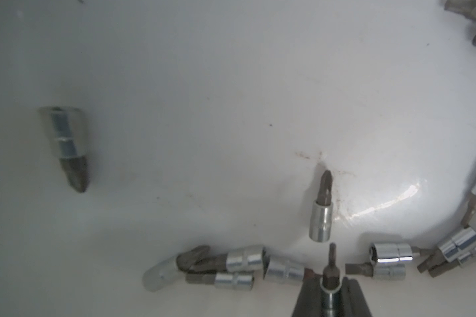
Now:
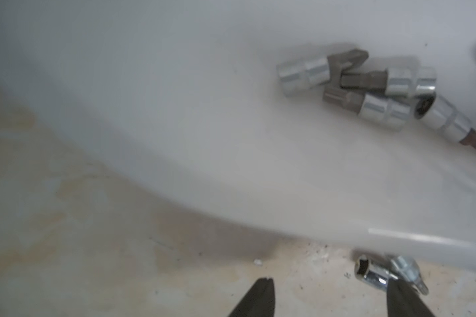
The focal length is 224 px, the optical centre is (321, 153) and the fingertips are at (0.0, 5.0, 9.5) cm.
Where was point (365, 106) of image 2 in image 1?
[217, 282]
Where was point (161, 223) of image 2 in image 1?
out of view
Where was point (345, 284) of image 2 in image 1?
out of view
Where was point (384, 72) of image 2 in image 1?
[225, 256]
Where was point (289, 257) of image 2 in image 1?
out of view
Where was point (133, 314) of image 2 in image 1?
out of view
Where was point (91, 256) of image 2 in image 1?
out of view
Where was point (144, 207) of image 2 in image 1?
out of view
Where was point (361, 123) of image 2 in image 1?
[223, 290]
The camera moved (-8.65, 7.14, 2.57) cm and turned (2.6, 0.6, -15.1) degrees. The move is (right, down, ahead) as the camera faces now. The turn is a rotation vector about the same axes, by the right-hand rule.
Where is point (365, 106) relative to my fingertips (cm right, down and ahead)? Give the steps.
Match in image 1: (217, 282)
Lens distortion: small
With the camera's turn undone = (217, 282) rotated by (-2.6, -0.6, 15.1) degrees = (179, 263)
Parallax in x = 179 - 365 = -186 px
Pixels from centre = 179 - 321 = -142 px
Depth = (focal length * move right - pixels from centre * move ahead) / parallax = (224 * (-8.65) - (-142) * 2.57) / (-186) = (-1937.6 - (-364.94)) / (-186) = -1572.66 / (-186) = 8.5 cm
Right of the camera = (x - centre x) * depth / focal length = (365 - 321) * 8.5 / 224 = 1.7 cm
Down from the camera = (y - centre y) * depth / focal length = (106 - 153) * 8.5 / 224 = -1.8 cm
Offset = (right, down, depth) - fingertips = (1.7, -1.8, 8.5) - (0.0, 5.0, 9.5) = (1.7, -6.8, -1.0) cm
Would the fingertips close on that exact spot? no
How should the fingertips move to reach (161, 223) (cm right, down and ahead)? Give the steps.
Match in image 1: out of view, so can't triangulate
Depth by eye ~ 9.7 cm
Right of the camera ~ -7.0 cm
Down from the camera ~ 2.8 cm
Offset = (right, down, depth) - fingertips = (-7.0, 2.8, 9.7) - (0.0, 5.0, 9.5) = (-7.0, -2.2, 0.2) cm
Would the fingertips close on that exact spot? no
